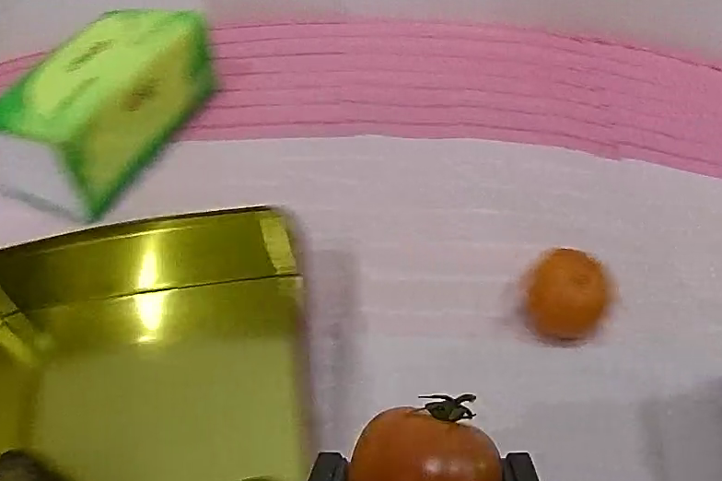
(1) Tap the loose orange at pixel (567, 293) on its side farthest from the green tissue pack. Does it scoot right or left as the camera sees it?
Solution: left
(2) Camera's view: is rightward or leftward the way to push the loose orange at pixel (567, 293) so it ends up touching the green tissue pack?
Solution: leftward
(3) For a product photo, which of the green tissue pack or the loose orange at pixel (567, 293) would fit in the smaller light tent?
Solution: the loose orange
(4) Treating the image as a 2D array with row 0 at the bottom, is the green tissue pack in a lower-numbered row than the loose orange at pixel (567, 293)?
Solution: no
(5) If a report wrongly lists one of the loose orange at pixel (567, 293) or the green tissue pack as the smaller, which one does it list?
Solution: the green tissue pack
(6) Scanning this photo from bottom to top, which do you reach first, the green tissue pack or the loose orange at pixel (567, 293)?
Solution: the loose orange
